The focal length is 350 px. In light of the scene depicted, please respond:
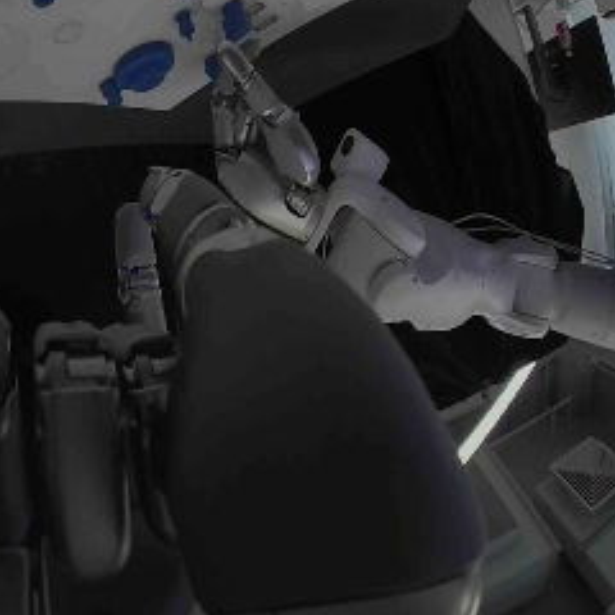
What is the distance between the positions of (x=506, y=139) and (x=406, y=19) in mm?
1131

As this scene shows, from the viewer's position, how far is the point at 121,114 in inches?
14.14

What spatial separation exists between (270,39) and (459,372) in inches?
49.29

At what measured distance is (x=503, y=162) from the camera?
1.341m

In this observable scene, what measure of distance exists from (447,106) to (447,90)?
49mm

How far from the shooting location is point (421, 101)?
1178 millimetres

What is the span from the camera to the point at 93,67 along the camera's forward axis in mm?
231

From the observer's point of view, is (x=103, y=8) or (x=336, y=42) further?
(x=336, y=42)

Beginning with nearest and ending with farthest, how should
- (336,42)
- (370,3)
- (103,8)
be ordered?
(103,8)
(370,3)
(336,42)

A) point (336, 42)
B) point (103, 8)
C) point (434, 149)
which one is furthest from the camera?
point (434, 149)

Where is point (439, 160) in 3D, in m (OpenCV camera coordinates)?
(0.517, -0.432, 1.242)

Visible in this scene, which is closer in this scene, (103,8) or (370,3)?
(103,8)

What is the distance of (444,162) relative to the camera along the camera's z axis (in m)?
1.252

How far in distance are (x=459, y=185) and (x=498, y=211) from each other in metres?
0.233

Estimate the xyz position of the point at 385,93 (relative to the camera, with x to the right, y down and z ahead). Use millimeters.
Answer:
(298, -587, 1123)

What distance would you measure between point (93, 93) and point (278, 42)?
0.765ft

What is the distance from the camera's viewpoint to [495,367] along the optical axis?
4.540 feet

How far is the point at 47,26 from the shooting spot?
0.499 feet

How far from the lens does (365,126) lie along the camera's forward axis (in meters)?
1.113

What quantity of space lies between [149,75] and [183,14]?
2.77 inches

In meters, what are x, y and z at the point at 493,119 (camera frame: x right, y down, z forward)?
(0.812, -0.604, 1.294)

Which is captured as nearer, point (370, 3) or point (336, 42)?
point (370, 3)

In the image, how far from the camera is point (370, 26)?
0.445 m
